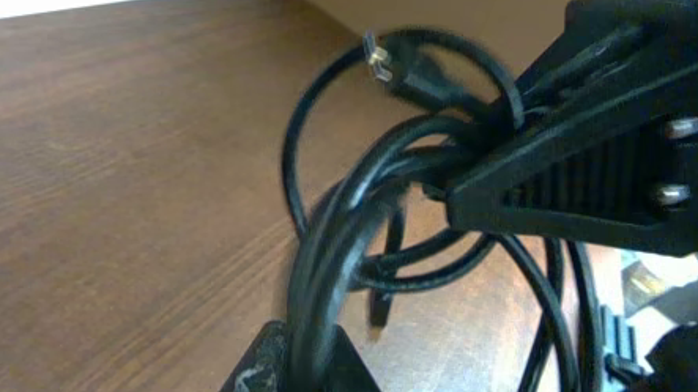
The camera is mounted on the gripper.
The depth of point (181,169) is 50 cm.
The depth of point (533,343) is 56 cm.
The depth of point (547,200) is 15 cm.
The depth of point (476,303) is 58 cm.
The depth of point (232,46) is 74 cm.
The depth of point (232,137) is 58 cm.
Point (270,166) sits 58 cm from the camera.
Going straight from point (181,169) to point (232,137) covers 9 cm.
